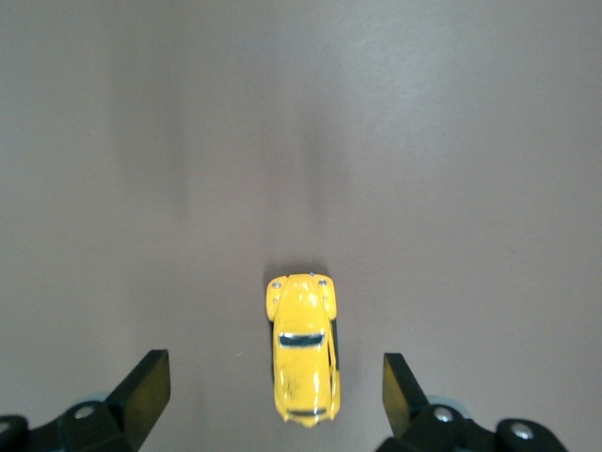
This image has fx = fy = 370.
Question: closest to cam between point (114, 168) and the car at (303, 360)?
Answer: The car at (303, 360)

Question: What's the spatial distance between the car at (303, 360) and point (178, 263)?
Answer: 114 millimetres

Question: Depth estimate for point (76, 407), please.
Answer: 108 millimetres

